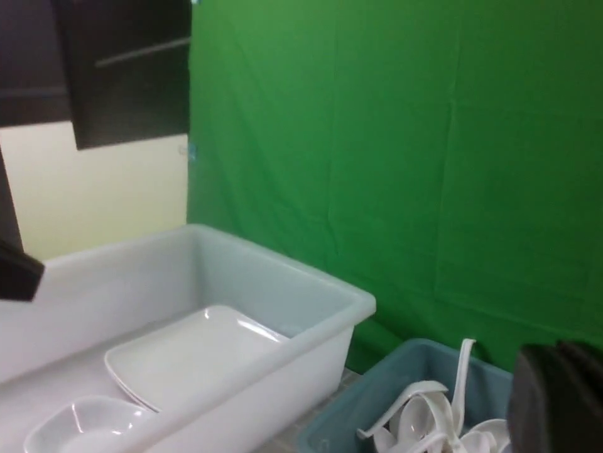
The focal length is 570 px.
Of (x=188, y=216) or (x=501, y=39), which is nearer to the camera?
(x=501, y=39)

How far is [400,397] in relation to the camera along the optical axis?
0.724 m

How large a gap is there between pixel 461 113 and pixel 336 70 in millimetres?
194

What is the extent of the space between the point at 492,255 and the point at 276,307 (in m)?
0.357

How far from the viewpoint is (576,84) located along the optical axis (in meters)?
0.580

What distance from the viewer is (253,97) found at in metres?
0.896

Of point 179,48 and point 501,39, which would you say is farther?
point 179,48

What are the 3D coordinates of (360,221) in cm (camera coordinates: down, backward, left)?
(-0.8, -81.4, -8.5)

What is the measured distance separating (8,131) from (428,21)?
1314mm

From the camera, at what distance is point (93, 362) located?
2.791 feet

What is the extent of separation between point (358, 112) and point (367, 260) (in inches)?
8.30

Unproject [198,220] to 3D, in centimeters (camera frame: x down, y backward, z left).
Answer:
(-1.1, -105.7, 18.7)

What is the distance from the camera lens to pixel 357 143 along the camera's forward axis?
78.4cm

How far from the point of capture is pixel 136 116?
1118mm

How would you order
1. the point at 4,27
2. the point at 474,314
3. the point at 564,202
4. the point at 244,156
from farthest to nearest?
the point at 4,27 → the point at 244,156 → the point at 474,314 → the point at 564,202

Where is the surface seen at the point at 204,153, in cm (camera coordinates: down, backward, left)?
(-12.6, -100.5, 16.7)

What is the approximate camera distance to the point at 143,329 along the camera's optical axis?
94.7 centimetres

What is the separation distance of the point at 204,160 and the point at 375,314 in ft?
1.341

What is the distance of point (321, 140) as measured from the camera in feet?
2.711

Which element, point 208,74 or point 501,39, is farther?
point 208,74

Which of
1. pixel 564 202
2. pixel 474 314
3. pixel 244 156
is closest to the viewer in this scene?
pixel 564 202

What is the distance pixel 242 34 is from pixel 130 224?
825mm

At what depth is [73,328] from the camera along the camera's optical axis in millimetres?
872
